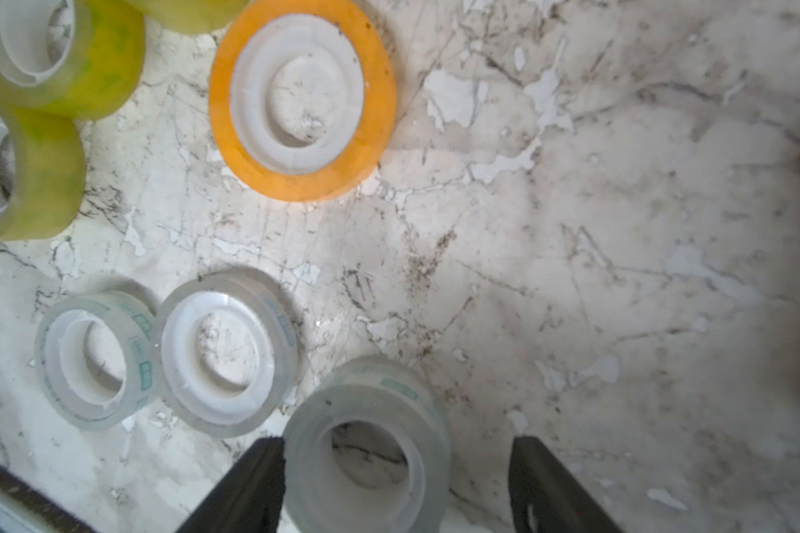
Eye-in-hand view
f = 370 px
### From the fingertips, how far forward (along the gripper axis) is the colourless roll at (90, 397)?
In the gripper's forward direction, the gap from the tips to the colourless roll at (90, 397) measures 3.0 centimeters.

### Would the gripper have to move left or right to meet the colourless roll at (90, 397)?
To center on the colourless roll at (90, 397), the arm must translate left.

